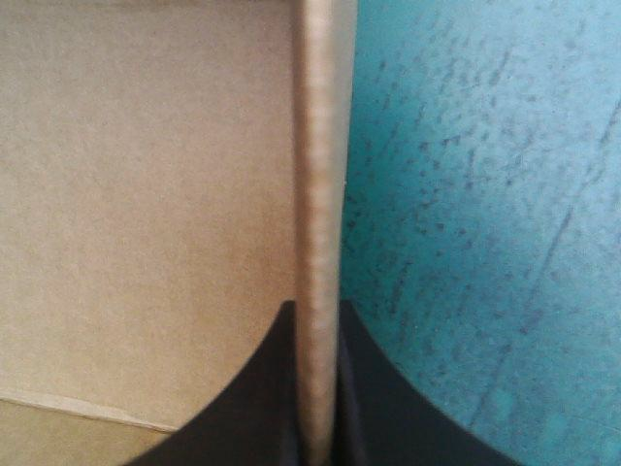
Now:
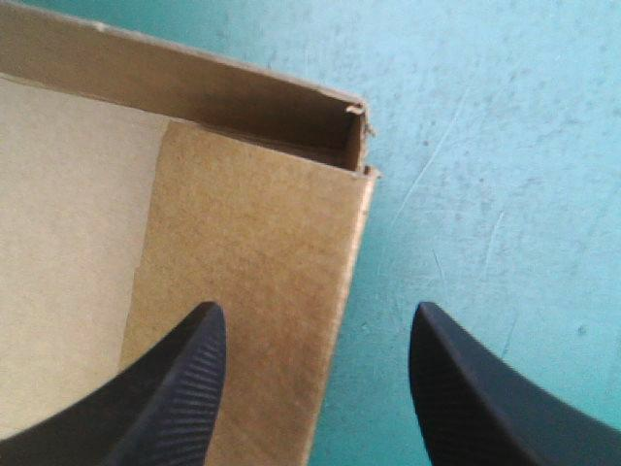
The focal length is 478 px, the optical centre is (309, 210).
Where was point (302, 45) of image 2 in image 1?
out of view
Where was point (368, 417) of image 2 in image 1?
out of view
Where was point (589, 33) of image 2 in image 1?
out of view
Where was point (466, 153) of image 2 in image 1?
out of view
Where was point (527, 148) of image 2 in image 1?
out of view
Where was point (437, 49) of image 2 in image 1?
out of view
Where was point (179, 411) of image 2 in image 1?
on the gripper
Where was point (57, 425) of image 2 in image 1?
on the gripper
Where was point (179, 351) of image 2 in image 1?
on the gripper
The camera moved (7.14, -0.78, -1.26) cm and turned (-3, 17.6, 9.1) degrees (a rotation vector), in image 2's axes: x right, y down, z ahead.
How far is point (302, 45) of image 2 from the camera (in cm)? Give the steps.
Same point in image 1: out of view, so can't triangulate
Estimated depth ≈ 22.0 cm
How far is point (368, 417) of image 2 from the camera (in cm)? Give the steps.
Same point in image 1: out of view, so can't triangulate
Estimated depth ≈ 23.9 cm
